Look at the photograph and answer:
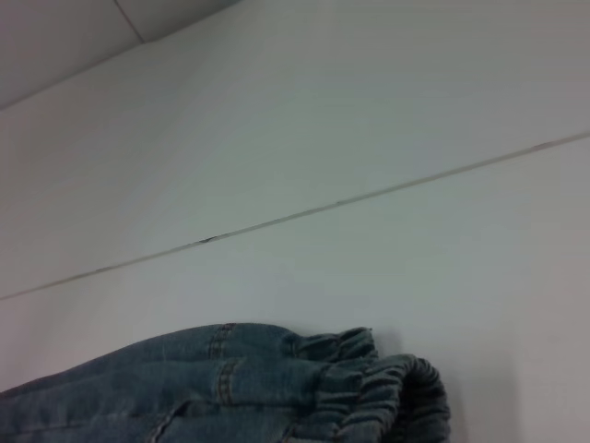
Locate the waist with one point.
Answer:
(387, 388)

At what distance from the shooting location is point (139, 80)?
83.9 cm

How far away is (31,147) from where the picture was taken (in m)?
0.85

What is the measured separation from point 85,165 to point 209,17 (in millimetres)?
360

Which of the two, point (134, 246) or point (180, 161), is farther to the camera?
point (180, 161)

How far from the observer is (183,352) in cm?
34.0

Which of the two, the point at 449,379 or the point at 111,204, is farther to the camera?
the point at 111,204

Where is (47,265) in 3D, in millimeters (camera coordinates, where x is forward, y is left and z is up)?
(545, 245, -41)

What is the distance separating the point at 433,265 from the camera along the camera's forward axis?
322 millimetres

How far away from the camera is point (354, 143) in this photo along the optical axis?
452 millimetres

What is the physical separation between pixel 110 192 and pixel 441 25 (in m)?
0.38

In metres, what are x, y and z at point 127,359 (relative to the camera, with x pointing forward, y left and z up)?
(0.362, 0.112, -0.088)

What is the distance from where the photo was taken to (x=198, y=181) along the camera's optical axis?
0.53 meters

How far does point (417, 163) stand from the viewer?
0.40m

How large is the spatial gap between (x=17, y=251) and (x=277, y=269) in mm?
358

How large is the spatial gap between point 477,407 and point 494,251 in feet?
0.30

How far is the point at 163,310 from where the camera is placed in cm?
40.9
